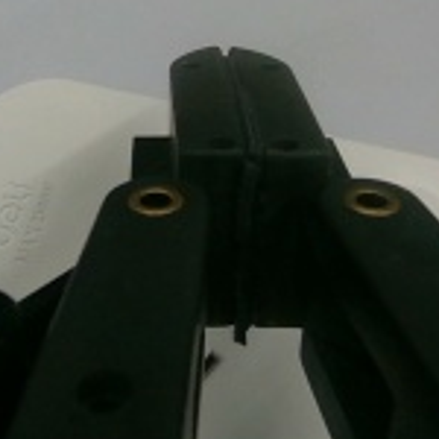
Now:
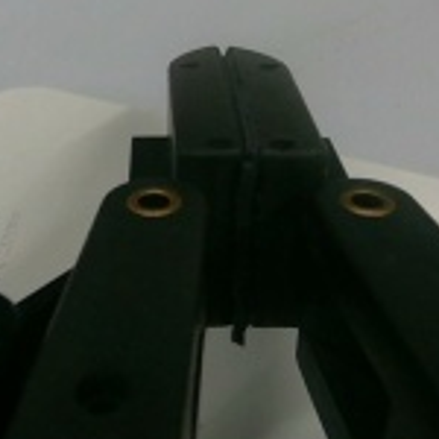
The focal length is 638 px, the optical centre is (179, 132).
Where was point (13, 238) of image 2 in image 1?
[45, 208]
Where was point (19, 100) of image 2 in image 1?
[42, 92]
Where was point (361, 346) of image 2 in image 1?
on the gripper
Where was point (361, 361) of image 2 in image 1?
on the gripper
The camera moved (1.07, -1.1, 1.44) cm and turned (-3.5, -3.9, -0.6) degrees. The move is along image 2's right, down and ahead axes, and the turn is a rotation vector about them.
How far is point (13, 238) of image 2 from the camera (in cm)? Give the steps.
In image 1: (45, 208)
Lens distortion: small
Without the rotation = (45, 208) rotated by (3.5, 3.9, 0.6) degrees = (90, 167)
Shift in x = 90 - 13 = 77 px
Pixels from centre = 90 - 179 = -89 px
Depth = (focal length * move right - pixels from centre * move ahead) / shift = (638 * 1.07 - (-89) * 1.44) / 77 = (682.66 - (-128.16)) / 77 = 810.82 / 77 = 10.5 cm
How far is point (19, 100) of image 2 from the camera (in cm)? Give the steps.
In image 1: (42, 92)
Lens distortion: small
Without the rotation = (42, 92) rotated by (3.5, 3.9, 0.6) degrees = (87, 52)
Shift in x = 87 - 19 = 68 px
Pixels from centre = 87 - 179 = -92 px
Depth = (focal length * move right - pixels from centre * move ahead) / shift = (638 * 1.07 - (-92) * 1.44) / 68 = (682.66 - (-132.48)) / 68 = 815.14 / 68 = 12.0 cm
